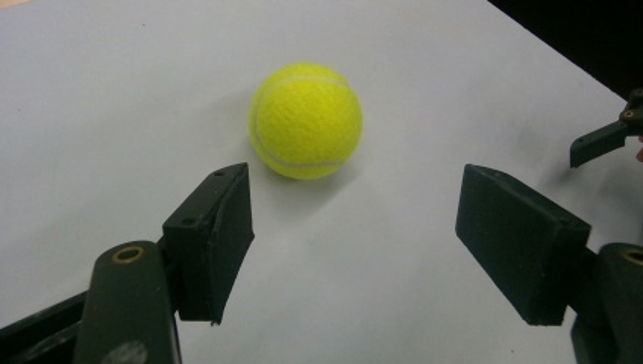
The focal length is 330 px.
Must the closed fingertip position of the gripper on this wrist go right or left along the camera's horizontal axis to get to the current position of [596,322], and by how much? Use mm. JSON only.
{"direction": "right", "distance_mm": 43}

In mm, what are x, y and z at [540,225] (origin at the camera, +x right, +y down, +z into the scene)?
(49, 10, 73)

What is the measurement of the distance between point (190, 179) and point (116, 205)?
1.60 inches

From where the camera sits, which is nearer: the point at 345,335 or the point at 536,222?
the point at 536,222

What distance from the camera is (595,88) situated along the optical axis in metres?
0.369

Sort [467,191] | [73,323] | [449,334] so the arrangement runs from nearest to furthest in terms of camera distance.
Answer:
[73,323], [467,191], [449,334]

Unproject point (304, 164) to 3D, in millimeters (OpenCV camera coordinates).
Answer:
(-9, -9, 176)

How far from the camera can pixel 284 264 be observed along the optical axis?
0.187 meters

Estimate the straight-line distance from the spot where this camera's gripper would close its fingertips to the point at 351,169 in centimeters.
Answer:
11.9

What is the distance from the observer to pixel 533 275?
0.244ft

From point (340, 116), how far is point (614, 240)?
0.263 metres

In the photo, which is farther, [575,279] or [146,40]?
[146,40]

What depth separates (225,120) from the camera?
222mm

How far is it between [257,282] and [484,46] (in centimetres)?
33.7

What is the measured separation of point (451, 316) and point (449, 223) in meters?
0.063

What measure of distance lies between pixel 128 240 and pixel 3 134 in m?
0.094

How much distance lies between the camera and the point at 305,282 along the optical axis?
0.185m

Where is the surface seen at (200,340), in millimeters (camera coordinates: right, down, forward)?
(-59, 77, 159)

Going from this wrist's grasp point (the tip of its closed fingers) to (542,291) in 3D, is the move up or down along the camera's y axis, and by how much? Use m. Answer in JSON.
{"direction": "down", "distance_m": 0.023}

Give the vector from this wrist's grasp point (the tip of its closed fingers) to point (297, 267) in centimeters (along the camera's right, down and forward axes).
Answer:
(-2.3, 4.7, 7.7)

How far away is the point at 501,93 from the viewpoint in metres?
0.320

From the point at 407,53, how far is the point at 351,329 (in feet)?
0.814

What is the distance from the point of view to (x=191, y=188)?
19.4cm

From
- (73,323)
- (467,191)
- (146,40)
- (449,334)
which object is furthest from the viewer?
(146,40)

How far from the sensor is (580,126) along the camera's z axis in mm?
328

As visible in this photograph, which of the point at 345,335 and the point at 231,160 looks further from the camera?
the point at 231,160

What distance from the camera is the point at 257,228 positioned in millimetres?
193
